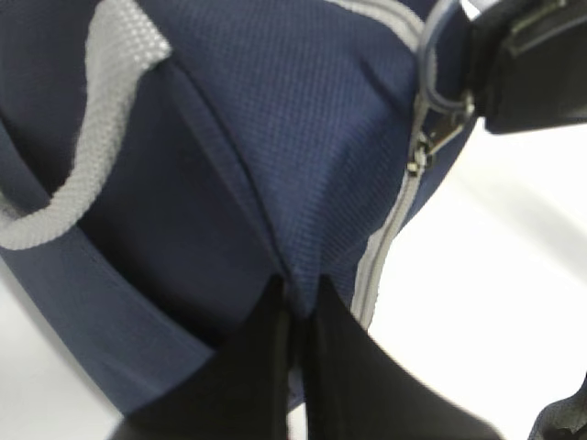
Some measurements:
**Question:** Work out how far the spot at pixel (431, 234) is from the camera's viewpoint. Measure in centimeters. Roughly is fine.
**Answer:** The depth is 35 cm.

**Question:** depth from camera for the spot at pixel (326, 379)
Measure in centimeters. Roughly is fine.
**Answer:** Maybe 7 cm.

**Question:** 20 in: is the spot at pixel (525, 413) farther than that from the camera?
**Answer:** no

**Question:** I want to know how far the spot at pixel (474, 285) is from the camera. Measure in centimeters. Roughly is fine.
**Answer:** The depth is 34 cm.

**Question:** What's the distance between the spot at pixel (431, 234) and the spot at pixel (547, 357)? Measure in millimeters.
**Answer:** Roughly 116 mm.

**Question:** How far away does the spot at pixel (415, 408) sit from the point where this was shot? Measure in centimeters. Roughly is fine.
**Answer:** Maybe 6 cm.

